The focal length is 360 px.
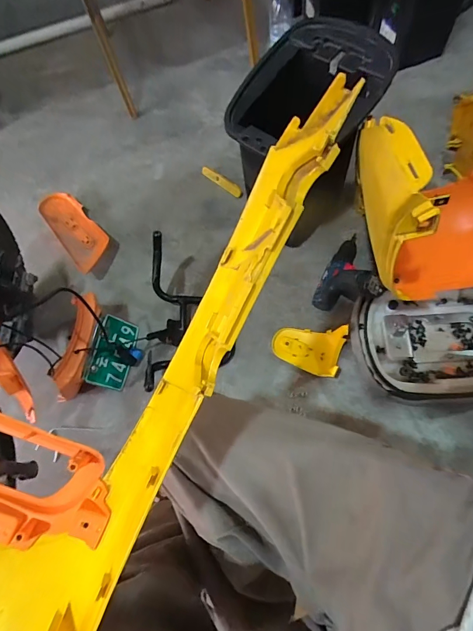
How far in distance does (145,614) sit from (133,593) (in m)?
0.021

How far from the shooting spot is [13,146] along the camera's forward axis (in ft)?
3.898

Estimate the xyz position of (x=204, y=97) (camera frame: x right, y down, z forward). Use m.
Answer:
(-0.109, -0.745, 1.229)

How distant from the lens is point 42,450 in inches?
31.81

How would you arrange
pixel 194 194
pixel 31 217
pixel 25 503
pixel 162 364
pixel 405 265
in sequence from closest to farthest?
1. pixel 25 503
2. pixel 405 265
3. pixel 162 364
4. pixel 194 194
5. pixel 31 217

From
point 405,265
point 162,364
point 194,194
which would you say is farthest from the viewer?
point 194,194

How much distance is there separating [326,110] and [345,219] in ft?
2.560

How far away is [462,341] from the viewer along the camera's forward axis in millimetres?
724

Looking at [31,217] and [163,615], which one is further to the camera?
[31,217]

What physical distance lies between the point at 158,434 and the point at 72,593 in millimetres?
139

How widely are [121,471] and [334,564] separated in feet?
0.677

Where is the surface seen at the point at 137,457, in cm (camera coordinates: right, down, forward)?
(-8.1, 11.6, 29.3)

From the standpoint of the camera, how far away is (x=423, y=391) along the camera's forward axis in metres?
0.689

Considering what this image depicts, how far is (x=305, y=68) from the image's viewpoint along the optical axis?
67.8cm

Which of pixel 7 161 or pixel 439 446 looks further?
pixel 7 161

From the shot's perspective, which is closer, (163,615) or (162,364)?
(163,615)

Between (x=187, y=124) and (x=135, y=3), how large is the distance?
0.582 metres

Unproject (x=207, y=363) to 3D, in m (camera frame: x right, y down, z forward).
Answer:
(-0.021, 0.034, 0.255)

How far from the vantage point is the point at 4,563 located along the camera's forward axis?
295 mm

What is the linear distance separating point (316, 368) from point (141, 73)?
1080mm

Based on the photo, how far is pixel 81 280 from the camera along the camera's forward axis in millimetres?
960

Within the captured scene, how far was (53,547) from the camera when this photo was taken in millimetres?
303

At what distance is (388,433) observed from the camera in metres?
0.731
